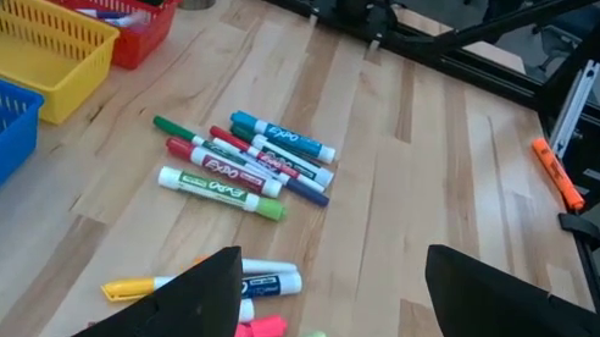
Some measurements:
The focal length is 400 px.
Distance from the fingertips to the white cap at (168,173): 29.1 cm.
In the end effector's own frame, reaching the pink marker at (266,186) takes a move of 4.6 cm to the left, 6.8 cm down and 27.2 cm forward.
